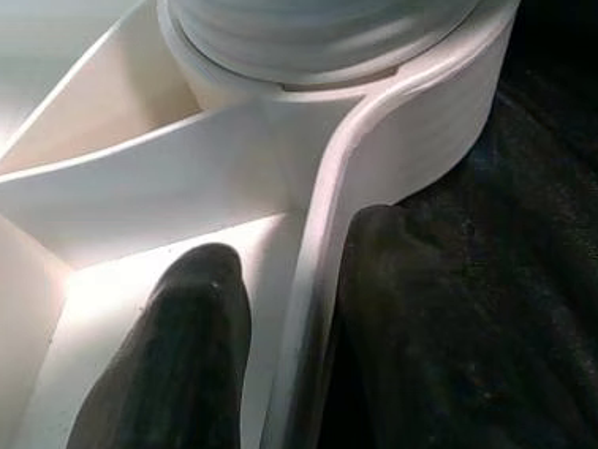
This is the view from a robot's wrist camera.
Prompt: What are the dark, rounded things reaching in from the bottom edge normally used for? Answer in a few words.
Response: Gripping and holding objects

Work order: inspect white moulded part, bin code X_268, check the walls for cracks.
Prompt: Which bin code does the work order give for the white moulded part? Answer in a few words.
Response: X_268

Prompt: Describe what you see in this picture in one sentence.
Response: A close-up of a white object with thin raised walls and a round, ringed part at the top, with dark gripper fingers on either side of one wall and a dark area to the right.

Prompt: Camera-to-spot at pixel (114, 418) range, in centimetres? Leave out the unit.
Response: 6.2

Prompt: Say the depth of the spot at pixel (472, 244). Measure in centimetres. Leave out the unit.
Response: 12.0

Prompt: Distance of the round corner socket seen at (412, 120) from the lens, in centimetres? Leave out the unit.
Response: 9.9

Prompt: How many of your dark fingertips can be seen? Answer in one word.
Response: Two

